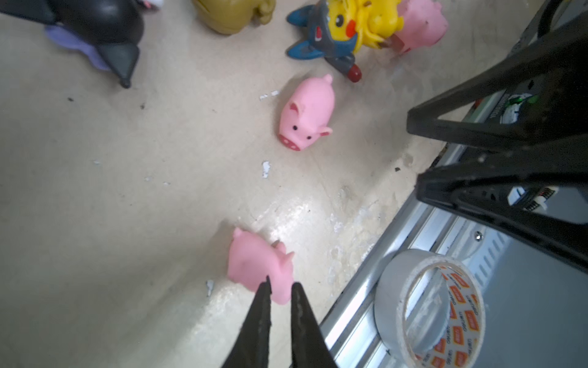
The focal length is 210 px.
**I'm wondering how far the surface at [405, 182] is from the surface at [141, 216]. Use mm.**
208 millimetres

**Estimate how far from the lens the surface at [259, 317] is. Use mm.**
72 millimetres

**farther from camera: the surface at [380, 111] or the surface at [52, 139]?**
the surface at [380, 111]

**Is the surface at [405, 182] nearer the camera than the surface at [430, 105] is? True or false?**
false

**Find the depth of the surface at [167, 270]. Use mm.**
125 millimetres

